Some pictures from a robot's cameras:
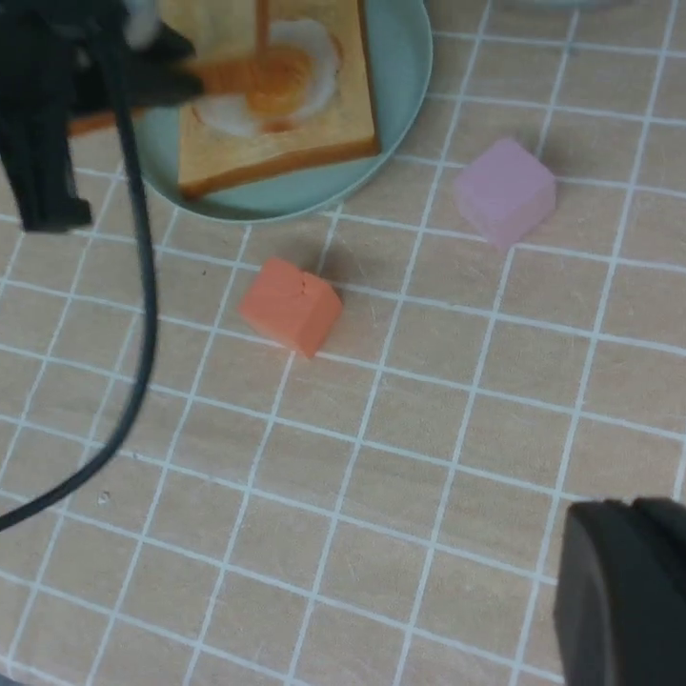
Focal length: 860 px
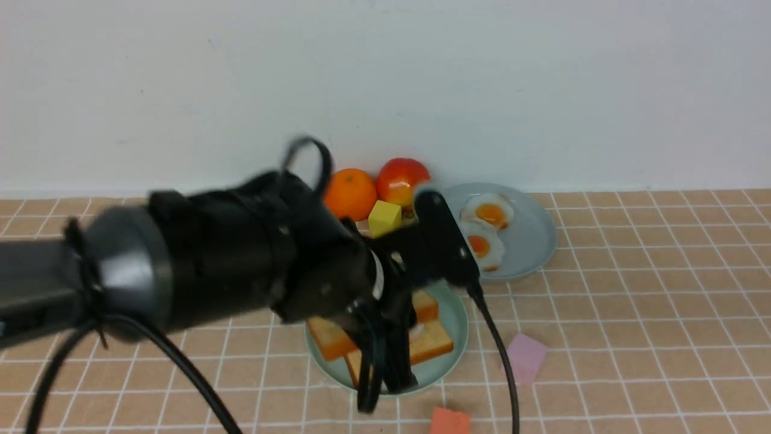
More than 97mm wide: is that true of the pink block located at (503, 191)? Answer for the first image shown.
No
